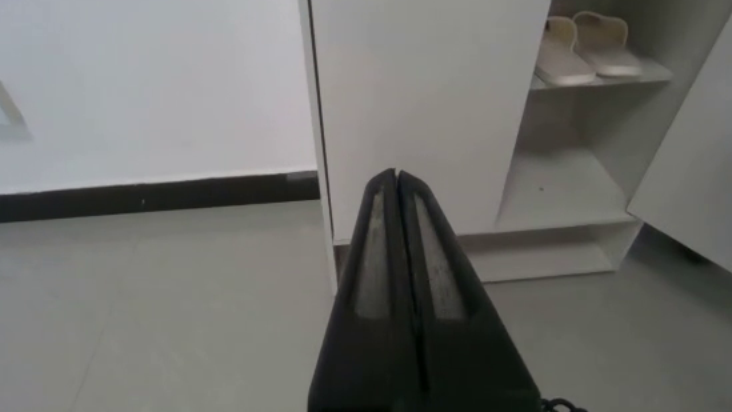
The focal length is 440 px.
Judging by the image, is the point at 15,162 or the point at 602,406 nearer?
the point at 602,406

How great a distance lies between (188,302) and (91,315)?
0.150 metres

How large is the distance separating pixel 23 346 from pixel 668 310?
0.978m

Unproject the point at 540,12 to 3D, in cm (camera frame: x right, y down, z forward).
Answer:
(16.3, -18.1, 41.0)

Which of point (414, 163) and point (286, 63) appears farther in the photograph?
point (286, 63)

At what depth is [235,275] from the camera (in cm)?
73.1

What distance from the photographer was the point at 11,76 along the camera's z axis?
0.655 m

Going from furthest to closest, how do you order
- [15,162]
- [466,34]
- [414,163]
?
[15,162]
[414,163]
[466,34]

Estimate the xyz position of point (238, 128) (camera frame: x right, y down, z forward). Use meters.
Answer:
(-0.220, -0.133, 0.750)

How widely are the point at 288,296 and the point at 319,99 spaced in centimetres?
36.8

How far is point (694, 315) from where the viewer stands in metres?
0.670

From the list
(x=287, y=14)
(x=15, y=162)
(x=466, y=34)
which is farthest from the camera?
(x=15, y=162)

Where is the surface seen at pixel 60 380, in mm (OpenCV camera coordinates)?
(-427, 244, 607)

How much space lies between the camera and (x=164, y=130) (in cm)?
73.9

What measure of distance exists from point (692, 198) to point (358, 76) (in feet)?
1.501

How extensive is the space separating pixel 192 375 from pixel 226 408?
7.2 centimetres

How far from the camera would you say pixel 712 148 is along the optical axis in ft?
1.703

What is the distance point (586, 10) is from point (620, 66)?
0.186m

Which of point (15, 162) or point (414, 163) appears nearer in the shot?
point (414, 163)

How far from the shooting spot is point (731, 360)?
2.034 ft

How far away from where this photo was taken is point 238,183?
817 mm

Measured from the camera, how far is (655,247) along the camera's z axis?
0.765 metres

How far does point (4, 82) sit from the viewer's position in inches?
25.98
